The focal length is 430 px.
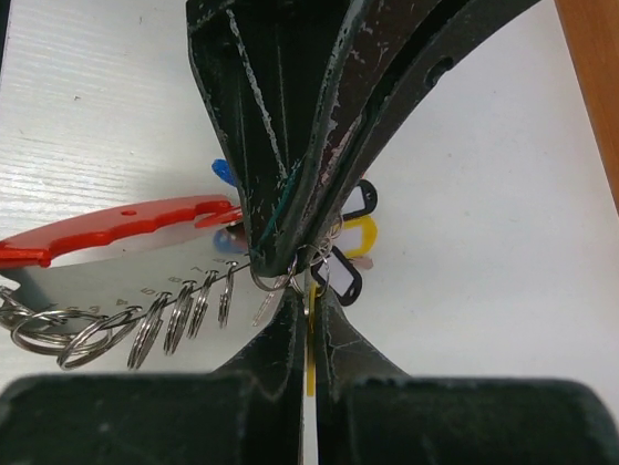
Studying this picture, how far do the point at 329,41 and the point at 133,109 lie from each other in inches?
6.20

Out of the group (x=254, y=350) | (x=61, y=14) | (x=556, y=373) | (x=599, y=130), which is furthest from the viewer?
(x=599, y=130)

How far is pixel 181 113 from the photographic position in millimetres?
238

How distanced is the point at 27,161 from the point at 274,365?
0.618ft

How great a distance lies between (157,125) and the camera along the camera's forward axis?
0.232m

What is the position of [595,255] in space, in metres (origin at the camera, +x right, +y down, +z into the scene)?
(0.233, 0.019, 0.345)

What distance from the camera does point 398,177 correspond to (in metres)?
0.285

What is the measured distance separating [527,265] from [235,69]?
27.1 centimetres

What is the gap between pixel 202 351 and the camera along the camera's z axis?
0.219m

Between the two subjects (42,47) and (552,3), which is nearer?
(42,47)

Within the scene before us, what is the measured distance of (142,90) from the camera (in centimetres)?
23.2

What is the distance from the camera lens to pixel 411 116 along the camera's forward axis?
0.298 metres

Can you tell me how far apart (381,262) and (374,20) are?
0.194m

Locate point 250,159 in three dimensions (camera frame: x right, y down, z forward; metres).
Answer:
(-0.018, -0.022, 0.131)

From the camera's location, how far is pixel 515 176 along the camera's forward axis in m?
0.326

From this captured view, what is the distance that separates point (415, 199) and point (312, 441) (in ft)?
0.736

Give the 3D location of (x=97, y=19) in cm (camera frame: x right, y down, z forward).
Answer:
(-11.1, -11.2, 23.1)

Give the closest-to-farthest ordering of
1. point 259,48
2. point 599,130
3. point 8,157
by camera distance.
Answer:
point 259,48 < point 8,157 < point 599,130

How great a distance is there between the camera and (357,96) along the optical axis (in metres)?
0.102

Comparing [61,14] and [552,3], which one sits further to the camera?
[552,3]

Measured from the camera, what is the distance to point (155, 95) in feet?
0.770

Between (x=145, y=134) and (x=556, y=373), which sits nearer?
(x=145, y=134)
